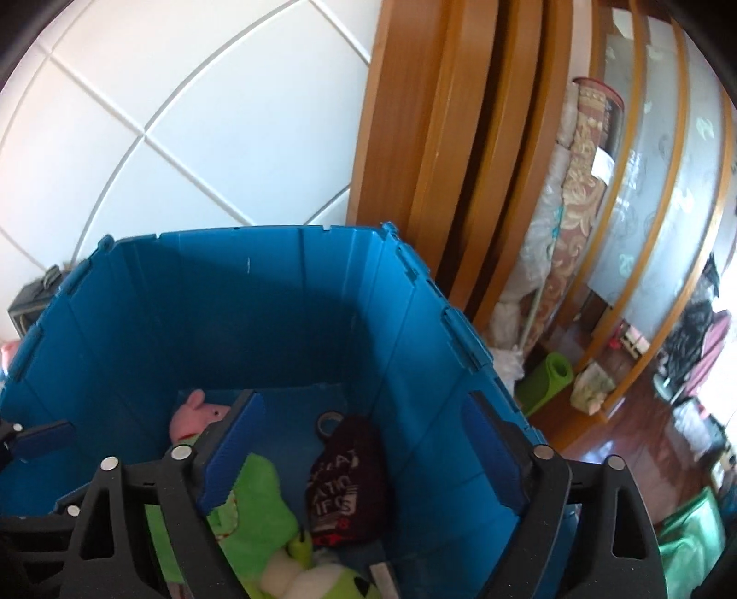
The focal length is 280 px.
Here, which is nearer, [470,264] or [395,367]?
[395,367]

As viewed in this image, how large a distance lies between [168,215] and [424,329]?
549mm

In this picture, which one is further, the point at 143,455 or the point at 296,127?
the point at 296,127

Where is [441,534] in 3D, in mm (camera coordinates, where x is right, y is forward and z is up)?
(70, 191, -197)

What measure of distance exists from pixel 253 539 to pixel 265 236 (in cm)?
35.1

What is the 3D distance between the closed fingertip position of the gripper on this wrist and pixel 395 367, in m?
0.176

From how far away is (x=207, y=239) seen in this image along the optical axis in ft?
1.021

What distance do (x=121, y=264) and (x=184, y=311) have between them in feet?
0.398

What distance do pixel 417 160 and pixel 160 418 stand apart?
641mm

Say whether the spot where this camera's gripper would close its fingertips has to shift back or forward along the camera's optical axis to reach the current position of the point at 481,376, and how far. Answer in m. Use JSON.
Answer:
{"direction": "forward", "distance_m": 0.049}

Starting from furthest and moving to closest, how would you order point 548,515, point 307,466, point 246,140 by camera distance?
point 246,140 > point 307,466 > point 548,515

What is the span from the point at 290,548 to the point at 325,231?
0.384m

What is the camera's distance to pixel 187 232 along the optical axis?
0.987 feet

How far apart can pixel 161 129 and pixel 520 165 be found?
2.578 feet

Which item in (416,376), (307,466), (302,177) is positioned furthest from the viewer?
(302,177)

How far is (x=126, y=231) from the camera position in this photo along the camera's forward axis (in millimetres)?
430

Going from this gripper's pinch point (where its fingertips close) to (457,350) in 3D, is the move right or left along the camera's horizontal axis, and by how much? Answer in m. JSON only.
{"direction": "right", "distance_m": 0.069}

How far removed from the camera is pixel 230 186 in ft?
1.594

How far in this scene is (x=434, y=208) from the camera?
0.527 meters

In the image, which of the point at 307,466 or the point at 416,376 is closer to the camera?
the point at 416,376

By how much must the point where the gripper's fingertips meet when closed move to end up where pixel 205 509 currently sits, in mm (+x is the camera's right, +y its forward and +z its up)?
(-42, -77, -15)

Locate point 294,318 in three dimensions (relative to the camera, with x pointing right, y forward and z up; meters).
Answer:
(-0.101, 0.411, -0.007)

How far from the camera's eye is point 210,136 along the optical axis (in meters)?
0.404

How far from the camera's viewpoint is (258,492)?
0.267 metres

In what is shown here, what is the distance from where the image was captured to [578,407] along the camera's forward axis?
0.842 m

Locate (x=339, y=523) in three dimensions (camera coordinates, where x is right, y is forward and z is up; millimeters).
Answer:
(-27, 260, -239)

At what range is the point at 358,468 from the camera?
0.937ft
